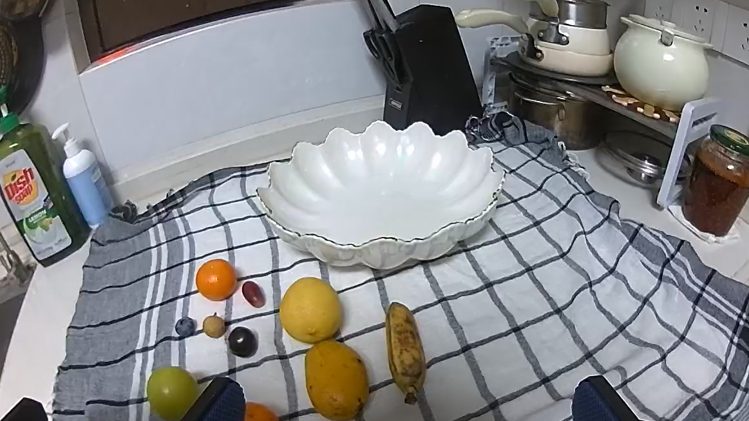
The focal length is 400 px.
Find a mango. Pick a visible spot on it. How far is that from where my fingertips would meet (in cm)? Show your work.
Where the fingertips would meet: pixel (411, 372), depth ≈ 12.9 cm
Mango: pixel (336, 379), depth ≈ 28.5 cm
Forward = object depth − fingertip depth = 28.5 − 12.9 = 15.6 cm
Right of the fingertips ≈ -5.4 cm
Down from the fingertips ≈ 5.0 cm
Distance = √(forward² + right² + down²) = √(15.6² + (-5.4)² + 5.0²) = 17.2 cm
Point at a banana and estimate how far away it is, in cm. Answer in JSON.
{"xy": [406, 351], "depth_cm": 31.6}
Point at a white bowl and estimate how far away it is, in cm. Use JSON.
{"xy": [383, 197], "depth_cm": 52.6}
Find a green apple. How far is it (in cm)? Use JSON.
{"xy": [170, 391], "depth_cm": 26.5}
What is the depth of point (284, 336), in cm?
35.9
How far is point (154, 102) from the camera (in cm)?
50.9
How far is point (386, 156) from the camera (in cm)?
55.4
